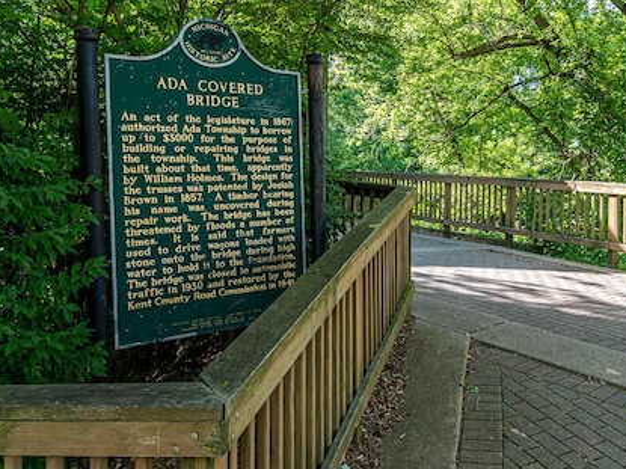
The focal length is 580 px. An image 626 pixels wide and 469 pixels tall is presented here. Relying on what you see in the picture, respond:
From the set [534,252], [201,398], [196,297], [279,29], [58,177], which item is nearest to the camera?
[201,398]

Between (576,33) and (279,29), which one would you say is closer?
(279,29)

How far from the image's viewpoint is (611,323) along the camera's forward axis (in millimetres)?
4962

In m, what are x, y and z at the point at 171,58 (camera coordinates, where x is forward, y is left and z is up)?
(2.98, 0.72, 0.91)

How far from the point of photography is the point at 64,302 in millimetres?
2610

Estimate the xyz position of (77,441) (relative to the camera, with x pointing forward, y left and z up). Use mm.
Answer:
(1468, 560, -492)

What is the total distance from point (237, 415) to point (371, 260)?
1.96 meters

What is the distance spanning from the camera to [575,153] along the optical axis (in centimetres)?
1249

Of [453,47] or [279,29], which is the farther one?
[453,47]

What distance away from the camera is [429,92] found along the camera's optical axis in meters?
14.4

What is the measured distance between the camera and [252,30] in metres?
4.52

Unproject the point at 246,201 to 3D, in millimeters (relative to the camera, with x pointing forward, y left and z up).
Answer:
(3354, 376, 193)

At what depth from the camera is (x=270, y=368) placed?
1754mm

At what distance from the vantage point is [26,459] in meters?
2.55

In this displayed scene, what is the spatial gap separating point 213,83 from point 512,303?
389 centimetres

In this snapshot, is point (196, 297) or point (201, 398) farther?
point (196, 297)

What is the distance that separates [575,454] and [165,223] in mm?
2378

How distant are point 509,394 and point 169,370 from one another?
2.12 m

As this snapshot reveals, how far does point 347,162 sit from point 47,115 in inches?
826

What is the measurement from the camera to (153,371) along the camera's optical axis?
3673mm

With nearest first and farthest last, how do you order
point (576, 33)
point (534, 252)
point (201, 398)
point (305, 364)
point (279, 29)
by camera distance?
point (201, 398) < point (305, 364) < point (279, 29) < point (534, 252) < point (576, 33)

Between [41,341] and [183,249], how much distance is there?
0.85m

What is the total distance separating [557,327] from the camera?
485cm
